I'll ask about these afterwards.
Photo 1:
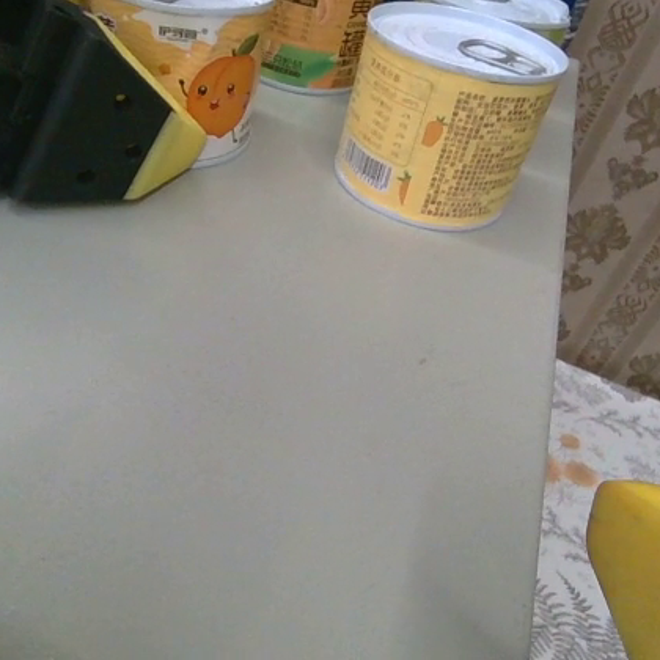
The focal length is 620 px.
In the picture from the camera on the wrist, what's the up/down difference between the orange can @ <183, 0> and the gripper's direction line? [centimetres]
Jog 7.1 centimeters up.
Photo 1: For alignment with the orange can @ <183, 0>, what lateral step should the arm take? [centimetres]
About 3.2 centimeters left, I think.
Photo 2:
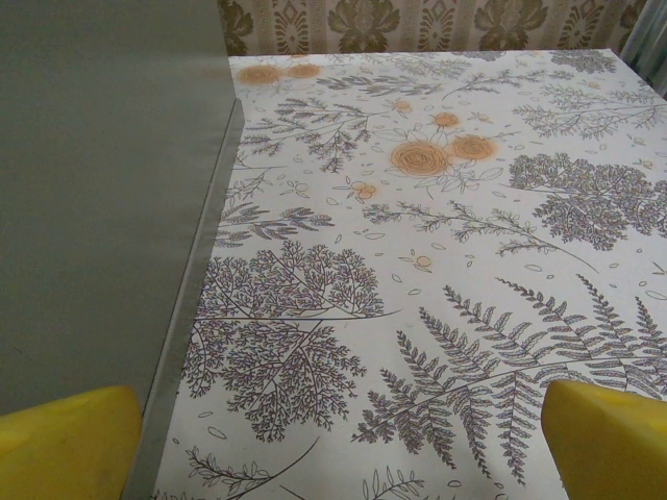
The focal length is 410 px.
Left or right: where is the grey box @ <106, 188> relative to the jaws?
Should be left.
